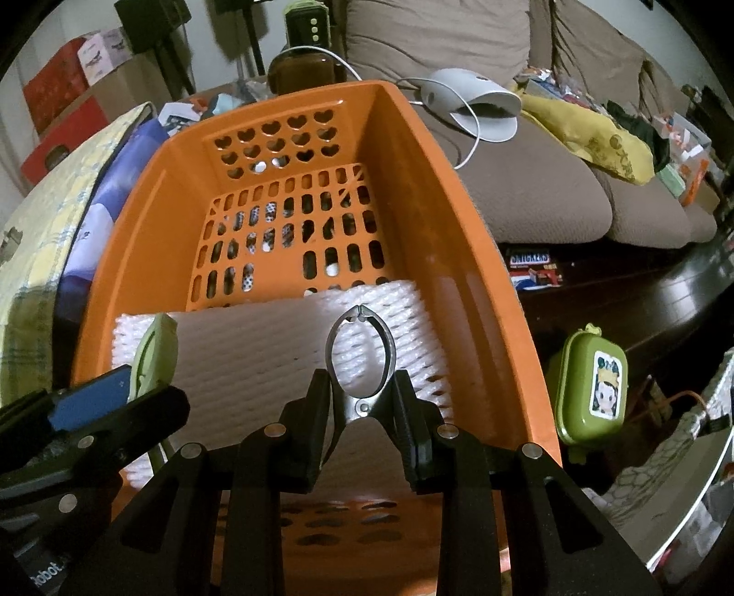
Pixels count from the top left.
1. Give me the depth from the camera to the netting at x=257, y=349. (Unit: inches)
The estimated depth of the netting at x=257, y=349 from the camera is 5.9 in.
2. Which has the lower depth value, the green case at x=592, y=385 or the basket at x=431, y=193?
Between the basket at x=431, y=193 and the green case at x=592, y=385, the nearer to the camera turns out to be the basket.
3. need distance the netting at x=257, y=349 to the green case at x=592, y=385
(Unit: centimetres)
Taking depth into account, the netting at x=257, y=349 and the green case at x=592, y=385 are 60.2 cm apart.
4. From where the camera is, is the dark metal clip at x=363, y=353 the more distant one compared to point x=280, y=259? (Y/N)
N
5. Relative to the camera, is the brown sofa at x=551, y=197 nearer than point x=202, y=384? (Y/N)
N
